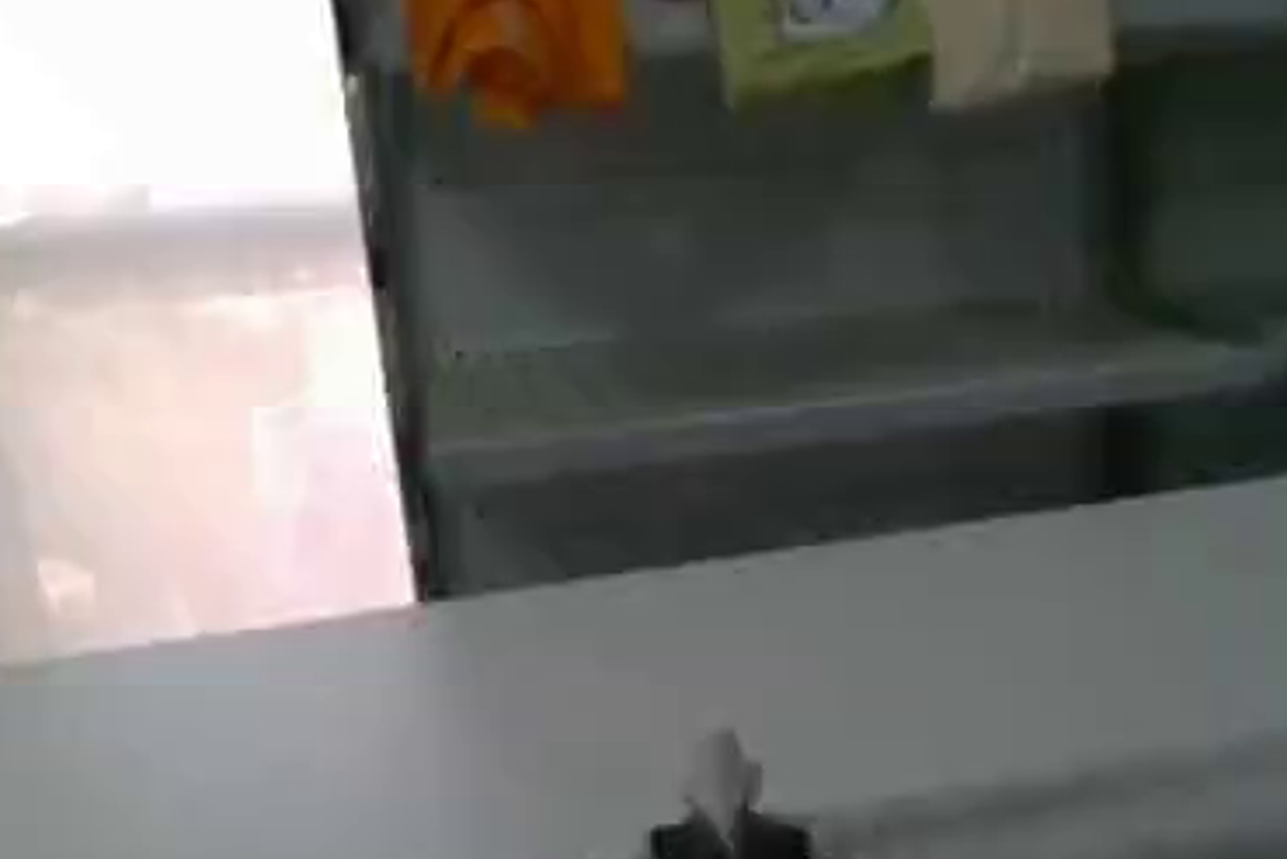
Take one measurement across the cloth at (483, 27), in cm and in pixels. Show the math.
Actual span ≈ 17.7 cm
Edge pixels: (407, 32), (619, 20)
Span in the image = √((619 - 407)² + (32 - 20)²) = 212 px
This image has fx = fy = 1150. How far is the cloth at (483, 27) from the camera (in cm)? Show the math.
Depth = focal length · actual span / span in the image = 1150 · 17.7 / 212 = 96.0 cm
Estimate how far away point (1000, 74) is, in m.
1.048
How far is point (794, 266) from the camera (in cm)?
146.1
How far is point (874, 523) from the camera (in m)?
1.559
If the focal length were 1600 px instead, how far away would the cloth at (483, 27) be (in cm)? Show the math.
Depth = focal length · actual span / span in the image = 1600 · 17.7 / 212 = 133.6 cm
